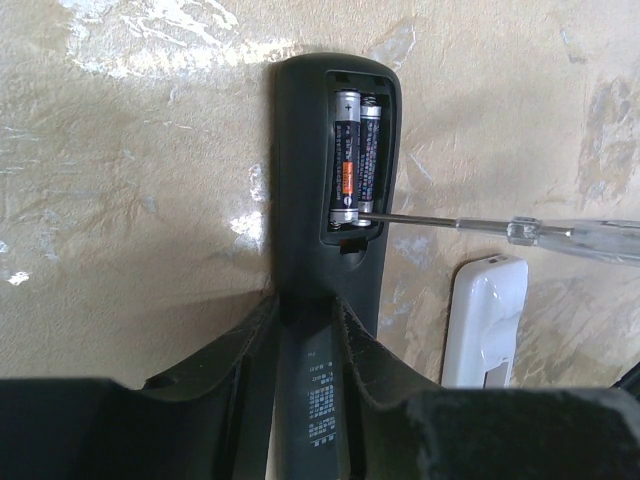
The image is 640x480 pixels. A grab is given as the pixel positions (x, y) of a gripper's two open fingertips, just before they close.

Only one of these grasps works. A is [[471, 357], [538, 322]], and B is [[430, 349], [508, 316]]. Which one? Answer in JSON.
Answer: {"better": "B", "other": "finger_hits_object"}

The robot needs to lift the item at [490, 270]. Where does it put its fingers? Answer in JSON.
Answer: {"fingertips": [[430, 374], [519, 253]]}

